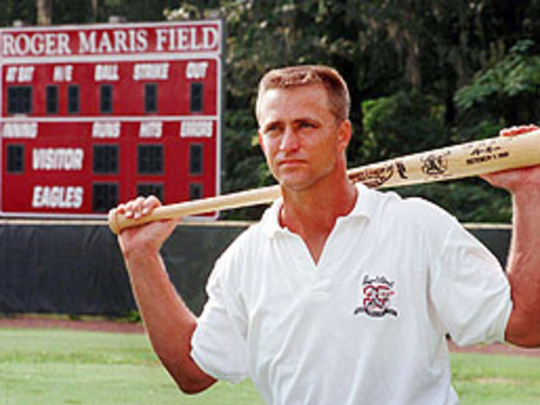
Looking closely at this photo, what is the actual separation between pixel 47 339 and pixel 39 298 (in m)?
3.15

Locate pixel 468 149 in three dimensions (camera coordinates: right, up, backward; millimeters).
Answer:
(491, 131, -5666)

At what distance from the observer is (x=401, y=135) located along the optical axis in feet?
136

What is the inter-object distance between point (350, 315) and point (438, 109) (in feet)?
127

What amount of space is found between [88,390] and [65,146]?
11187mm

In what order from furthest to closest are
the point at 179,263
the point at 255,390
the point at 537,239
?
the point at 179,263
the point at 255,390
the point at 537,239

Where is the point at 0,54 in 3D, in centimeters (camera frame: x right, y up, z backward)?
(-368, 202, -3123)

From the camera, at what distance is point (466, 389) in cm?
1966

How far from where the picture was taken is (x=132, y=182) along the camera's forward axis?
96.5 ft

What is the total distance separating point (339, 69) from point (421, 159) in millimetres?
38997

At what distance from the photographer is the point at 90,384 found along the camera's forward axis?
1973 cm

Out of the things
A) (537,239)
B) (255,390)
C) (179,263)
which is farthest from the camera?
(179,263)

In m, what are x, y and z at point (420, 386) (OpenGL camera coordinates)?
(0.35, -0.43, -5.37)

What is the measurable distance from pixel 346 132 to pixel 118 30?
2452 centimetres

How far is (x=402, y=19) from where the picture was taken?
139 ft

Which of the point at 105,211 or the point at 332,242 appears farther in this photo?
the point at 105,211

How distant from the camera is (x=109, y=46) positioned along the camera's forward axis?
29.9 m

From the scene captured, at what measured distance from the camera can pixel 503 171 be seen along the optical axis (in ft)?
17.8

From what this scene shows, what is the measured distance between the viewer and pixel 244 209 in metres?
41.9

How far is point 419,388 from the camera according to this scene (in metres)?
5.37

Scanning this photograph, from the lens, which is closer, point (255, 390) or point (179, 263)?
point (255, 390)

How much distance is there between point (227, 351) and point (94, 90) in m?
24.2

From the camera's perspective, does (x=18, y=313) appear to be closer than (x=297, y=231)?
No
